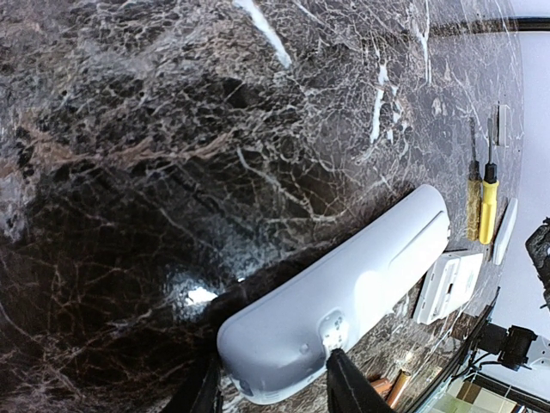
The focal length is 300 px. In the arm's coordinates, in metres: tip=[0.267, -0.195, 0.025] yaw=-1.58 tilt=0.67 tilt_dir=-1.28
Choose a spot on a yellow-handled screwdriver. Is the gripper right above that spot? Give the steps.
Yellow-handled screwdriver: at (487, 219)
Going straight down, the gripper lands at: (274, 364)
Gap right in the picture: about 0.297 m
Gap up in the picture: about -0.005 m, ignoring height (the point only appears above the landing spot because of the viewpoint)
Picture right, in the arm's axes = (cos(yaw), sin(yaw)) = (cos(-1.58), sin(-1.58)) = (-0.009, -1.000)
Picture up, in the arm's axes = (-sin(yaw), cos(yaw)) = (1.000, -0.009)
Move = gap right * picture right + gap up * picture up = 0.297 * (-0.009, -1.000) + (-0.005) * (1.000, -0.009) = (-0.008, -0.297) m
Target = tip + move = (0.267, -0.195) + (-0.008, -0.297) = (0.259, -0.492) m
Length of the move = sqrt((-0.008)^2 + (-0.297)^2) = 0.297 m
Lined up (within 0.02 m)? 0.297 >= 0.02, so no
